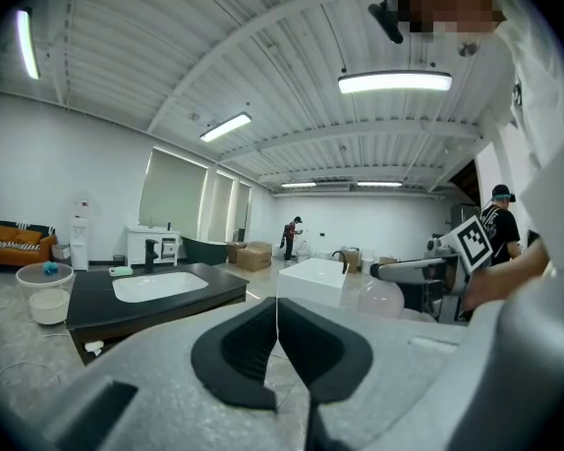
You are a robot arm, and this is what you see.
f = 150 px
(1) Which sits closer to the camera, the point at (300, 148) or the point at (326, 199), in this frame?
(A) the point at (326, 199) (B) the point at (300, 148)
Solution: B
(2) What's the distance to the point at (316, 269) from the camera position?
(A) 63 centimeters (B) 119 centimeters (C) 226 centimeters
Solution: C
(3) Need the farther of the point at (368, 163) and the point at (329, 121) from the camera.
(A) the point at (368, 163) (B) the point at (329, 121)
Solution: A
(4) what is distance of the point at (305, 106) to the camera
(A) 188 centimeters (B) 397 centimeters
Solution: A
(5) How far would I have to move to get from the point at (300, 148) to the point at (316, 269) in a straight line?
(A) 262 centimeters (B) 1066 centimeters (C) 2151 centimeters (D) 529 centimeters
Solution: A
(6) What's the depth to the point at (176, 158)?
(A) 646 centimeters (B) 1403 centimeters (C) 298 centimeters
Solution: C
